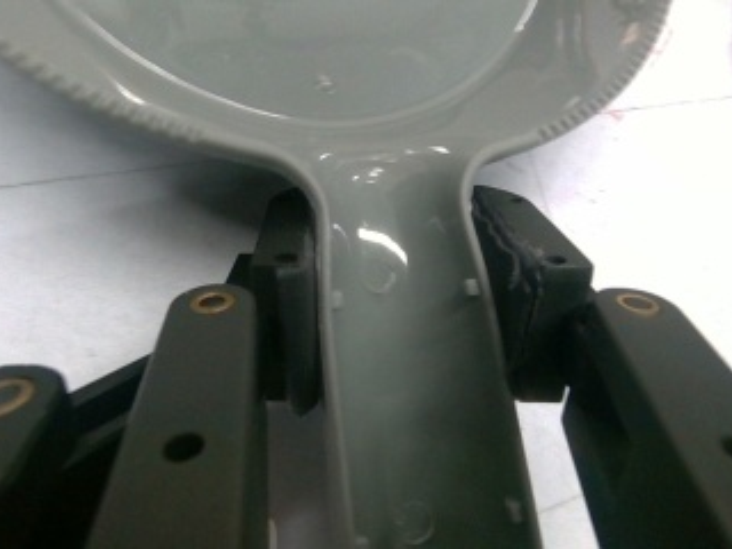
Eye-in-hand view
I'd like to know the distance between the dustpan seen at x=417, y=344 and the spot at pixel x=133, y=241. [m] 0.061 metres
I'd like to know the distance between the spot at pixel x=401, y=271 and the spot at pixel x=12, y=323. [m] 0.073 metres
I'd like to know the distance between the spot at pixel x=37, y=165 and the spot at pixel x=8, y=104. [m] 0.014 metres
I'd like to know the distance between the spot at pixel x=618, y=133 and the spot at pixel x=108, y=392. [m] 0.138 metres
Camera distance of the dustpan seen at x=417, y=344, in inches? 3.4 inches
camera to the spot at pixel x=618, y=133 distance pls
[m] 0.138 metres
